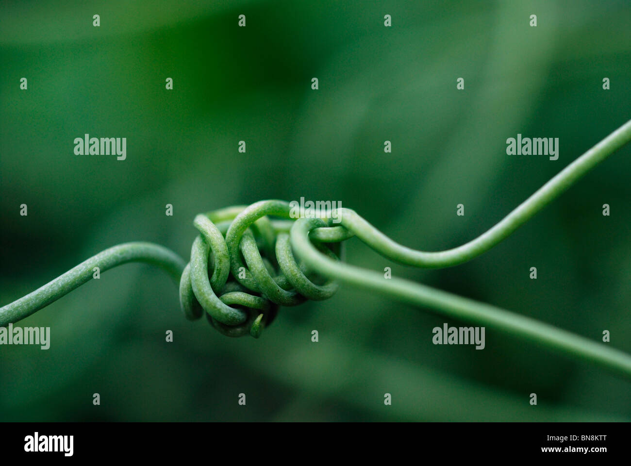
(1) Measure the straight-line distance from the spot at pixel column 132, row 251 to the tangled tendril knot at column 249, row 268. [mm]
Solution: Straight-line distance, the spot at pixel column 132, row 251 to the tangled tendril knot at column 249, row 268: 10 mm.
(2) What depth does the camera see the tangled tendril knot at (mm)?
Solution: From where the picture was taken, the tangled tendril knot is about 53 mm away.
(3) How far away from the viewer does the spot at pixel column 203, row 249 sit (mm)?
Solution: The spot at pixel column 203, row 249 sits 54 mm from the camera.
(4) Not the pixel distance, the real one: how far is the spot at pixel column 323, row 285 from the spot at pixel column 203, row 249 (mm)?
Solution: The 3D distance between the spot at pixel column 323, row 285 and the spot at pixel column 203, row 249 comes to 10 mm.
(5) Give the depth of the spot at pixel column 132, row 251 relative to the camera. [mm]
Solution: The camera's distance to the spot at pixel column 132, row 251 comes out to 55 mm.
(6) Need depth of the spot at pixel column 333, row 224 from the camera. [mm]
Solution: The camera is separated from the spot at pixel column 333, row 224 by 54 mm.
